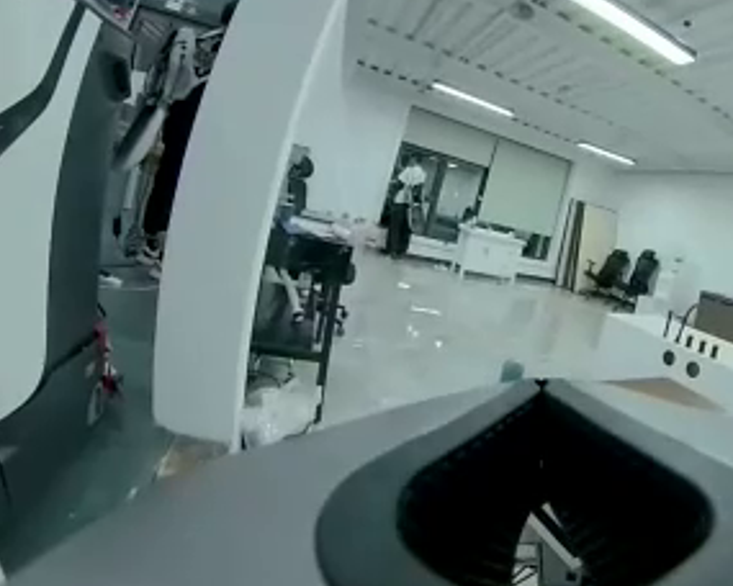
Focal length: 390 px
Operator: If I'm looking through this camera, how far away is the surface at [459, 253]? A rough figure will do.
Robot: 17ft.
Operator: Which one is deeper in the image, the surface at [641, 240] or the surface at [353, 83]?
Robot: The surface at [353, 83].
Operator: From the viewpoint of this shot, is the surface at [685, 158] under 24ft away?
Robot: Yes.
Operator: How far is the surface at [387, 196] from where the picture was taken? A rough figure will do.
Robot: 18ft.
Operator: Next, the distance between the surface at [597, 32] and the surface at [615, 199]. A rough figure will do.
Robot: 10ft.
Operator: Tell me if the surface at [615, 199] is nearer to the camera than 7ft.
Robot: No.
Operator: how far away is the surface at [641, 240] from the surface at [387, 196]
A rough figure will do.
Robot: 12ft.
